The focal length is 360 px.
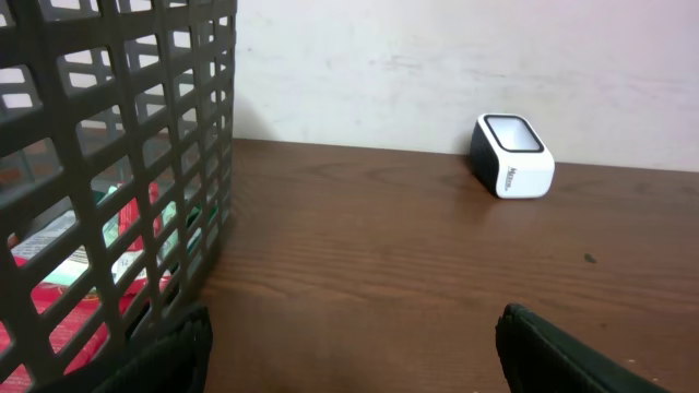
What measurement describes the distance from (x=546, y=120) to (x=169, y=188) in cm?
60.2

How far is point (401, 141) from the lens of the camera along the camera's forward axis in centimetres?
61.9

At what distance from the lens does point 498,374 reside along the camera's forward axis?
0.880 ft

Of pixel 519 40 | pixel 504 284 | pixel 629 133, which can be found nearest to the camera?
pixel 504 284

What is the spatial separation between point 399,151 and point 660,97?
0.44m

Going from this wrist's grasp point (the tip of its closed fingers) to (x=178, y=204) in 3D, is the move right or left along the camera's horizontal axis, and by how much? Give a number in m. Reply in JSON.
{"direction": "left", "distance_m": 0.111}

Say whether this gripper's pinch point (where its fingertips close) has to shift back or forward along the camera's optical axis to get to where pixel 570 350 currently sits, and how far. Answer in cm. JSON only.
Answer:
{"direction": "back", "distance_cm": 2.8}

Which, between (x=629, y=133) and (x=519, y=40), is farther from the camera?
(x=629, y=133)

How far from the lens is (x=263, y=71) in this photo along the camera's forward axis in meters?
0.56

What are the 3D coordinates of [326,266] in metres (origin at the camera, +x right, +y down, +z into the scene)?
(-0.026, 0.070, 0.354)

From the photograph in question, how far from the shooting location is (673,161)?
0.64 metres

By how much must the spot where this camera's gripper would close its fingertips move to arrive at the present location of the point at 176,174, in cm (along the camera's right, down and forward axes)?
(-10.6, -4.8, 11.9)

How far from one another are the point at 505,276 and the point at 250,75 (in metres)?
0.47

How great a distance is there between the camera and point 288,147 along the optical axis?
593 millimetres

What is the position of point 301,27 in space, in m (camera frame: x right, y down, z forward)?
(-0.075, -0.252, 0.527)

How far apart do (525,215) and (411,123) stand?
0.781ft

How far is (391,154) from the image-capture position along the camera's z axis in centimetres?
60.5

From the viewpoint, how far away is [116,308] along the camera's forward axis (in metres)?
0.16

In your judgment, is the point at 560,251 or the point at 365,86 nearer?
the point at 560,251

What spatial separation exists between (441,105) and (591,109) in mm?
255

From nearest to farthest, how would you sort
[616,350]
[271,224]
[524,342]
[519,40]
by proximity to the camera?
1. [524,342]
2. [616,350]
3. [271,224]
4. [519,40]

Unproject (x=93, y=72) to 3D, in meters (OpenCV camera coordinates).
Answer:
(-0.238, -0.114, 0.322)

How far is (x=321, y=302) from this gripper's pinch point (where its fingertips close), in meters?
0.23

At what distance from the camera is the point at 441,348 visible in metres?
0.28

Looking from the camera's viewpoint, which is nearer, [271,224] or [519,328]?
[519,328]

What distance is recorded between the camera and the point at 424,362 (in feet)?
0.89

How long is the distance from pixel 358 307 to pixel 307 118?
374 millimetres
